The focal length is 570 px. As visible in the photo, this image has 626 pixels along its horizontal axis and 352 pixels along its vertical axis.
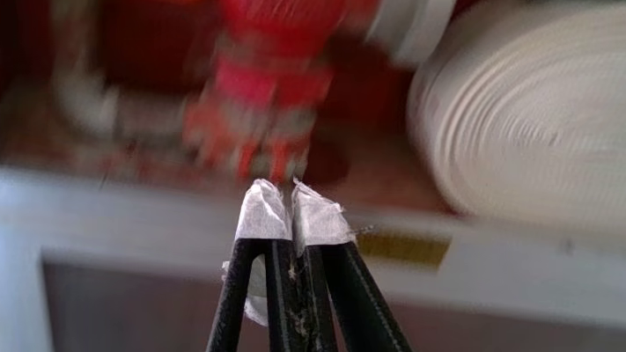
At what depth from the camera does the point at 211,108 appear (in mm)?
463

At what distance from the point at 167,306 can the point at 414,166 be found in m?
0.254

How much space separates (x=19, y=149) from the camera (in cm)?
44.2

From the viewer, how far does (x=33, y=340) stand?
510 mm

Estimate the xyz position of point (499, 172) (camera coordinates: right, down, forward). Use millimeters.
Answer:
(144, -1, 473)

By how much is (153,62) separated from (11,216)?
19.6 centimetres

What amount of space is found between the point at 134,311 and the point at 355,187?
0.730 ft

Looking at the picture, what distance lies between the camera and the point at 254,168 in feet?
1.489

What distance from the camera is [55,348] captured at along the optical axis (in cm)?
51.8

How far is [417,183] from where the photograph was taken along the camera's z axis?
516 mm

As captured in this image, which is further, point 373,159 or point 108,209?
point 373,159

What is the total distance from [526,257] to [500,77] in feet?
0.482

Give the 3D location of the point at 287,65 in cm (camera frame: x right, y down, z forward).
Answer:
(-1.9, -7.9, 42.4)

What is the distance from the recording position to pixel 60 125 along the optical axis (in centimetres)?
48.8

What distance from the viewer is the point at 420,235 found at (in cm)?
46.1

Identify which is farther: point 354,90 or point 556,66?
point 354,90
